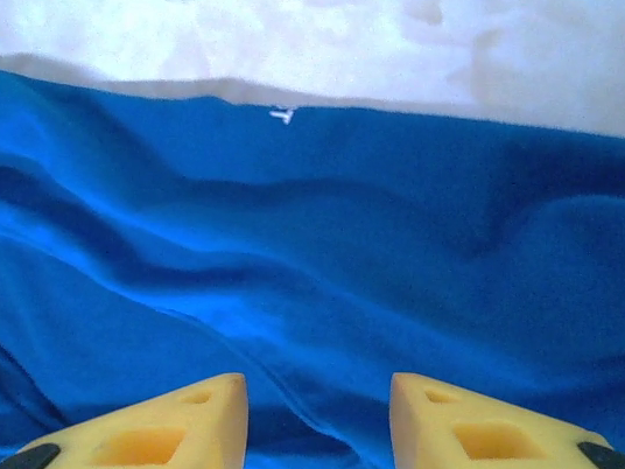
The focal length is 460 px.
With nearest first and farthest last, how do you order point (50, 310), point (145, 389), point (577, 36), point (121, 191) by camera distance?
point (577, 36) < point (121, 191) < point (145, 389) < point (50, 310)

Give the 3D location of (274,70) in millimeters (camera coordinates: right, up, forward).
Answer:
(-14, 60, 167)

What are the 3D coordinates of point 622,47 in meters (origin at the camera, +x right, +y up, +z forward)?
(0.083, 0.050, 0.119)

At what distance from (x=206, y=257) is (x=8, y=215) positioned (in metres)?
0.106

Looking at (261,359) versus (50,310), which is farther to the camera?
(50,310)

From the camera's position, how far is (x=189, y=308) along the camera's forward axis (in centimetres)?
17.0

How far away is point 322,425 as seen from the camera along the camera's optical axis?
0.150 metres

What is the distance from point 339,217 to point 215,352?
7.6 centimetres

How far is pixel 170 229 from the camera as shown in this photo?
16.3 centimetres

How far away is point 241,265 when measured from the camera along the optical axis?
161 millimetres

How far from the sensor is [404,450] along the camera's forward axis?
84 millimetres

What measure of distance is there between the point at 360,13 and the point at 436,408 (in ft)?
0.420

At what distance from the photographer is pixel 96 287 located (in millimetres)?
208

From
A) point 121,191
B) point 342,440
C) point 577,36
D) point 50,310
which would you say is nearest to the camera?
point 577,36

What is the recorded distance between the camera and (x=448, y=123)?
0.443 feet

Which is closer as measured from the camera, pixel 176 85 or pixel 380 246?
pixel 380 246

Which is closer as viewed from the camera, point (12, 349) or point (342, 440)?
point (342, 440)

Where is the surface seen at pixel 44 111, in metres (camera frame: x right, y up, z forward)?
(-0.112, 0.052, 0.190)

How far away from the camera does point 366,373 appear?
0.478 ft

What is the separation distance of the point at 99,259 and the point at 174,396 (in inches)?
4.87

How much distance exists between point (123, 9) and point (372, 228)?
0.152 m

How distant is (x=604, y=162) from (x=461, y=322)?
57 millimetres

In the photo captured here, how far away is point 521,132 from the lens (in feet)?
0.415
